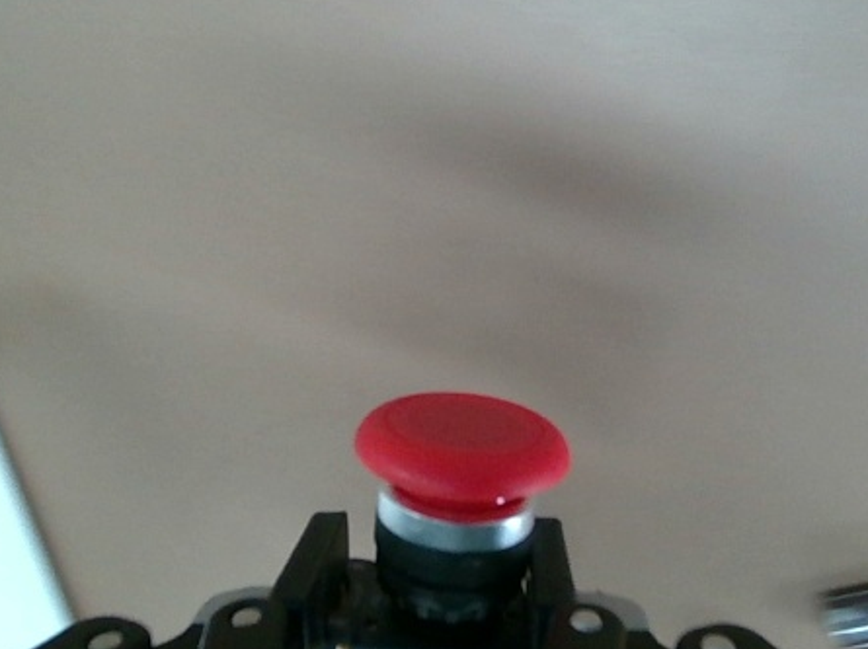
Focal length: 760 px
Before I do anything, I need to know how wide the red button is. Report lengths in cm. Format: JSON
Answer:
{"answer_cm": 3.9}
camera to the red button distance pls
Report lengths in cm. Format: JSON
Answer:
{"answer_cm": 13.2}
